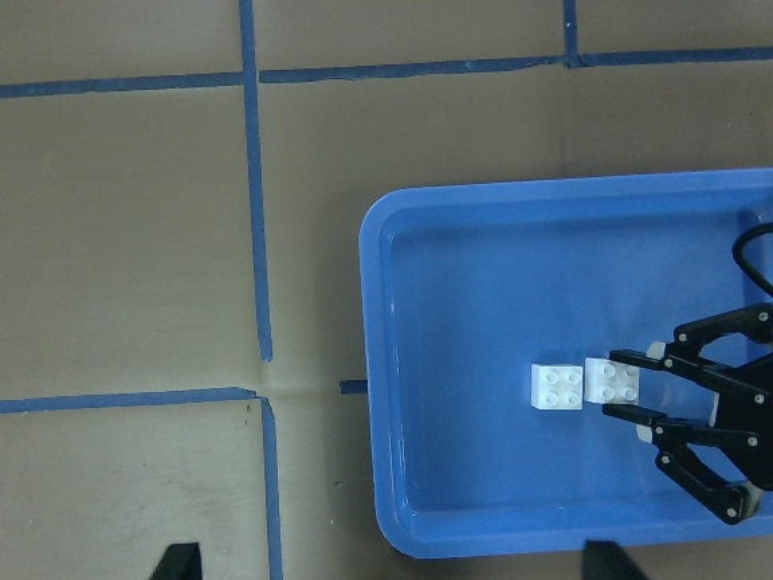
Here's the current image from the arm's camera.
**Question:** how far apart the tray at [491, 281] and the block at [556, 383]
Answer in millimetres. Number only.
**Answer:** 89

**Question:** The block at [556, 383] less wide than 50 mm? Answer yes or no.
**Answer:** Yes.

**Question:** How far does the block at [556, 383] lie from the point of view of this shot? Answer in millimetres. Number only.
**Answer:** 455

